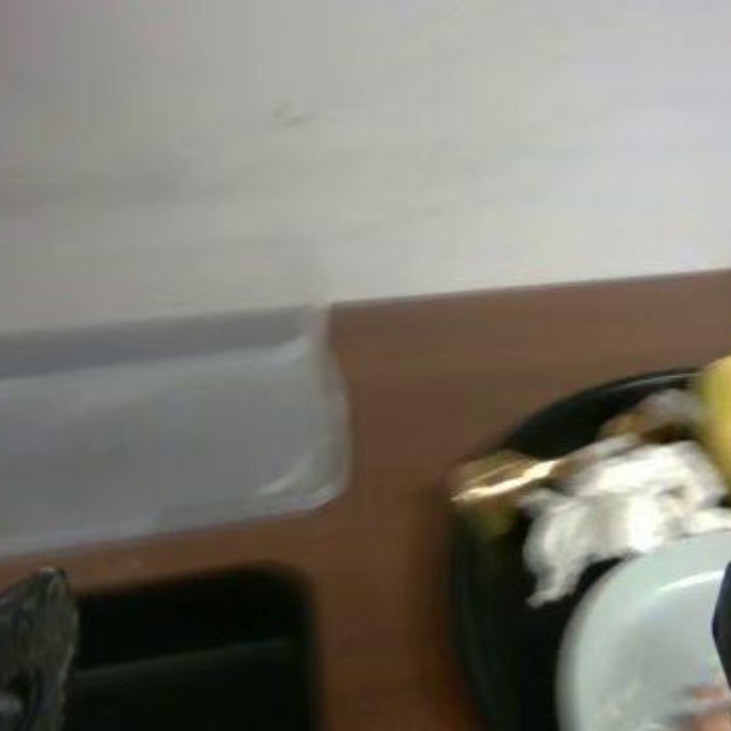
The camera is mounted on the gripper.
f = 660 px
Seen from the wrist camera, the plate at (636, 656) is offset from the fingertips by 9.7 cm right.
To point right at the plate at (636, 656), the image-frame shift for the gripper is down.
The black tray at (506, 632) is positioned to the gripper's right.
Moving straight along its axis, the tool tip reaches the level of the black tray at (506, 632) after 14.0 cm.
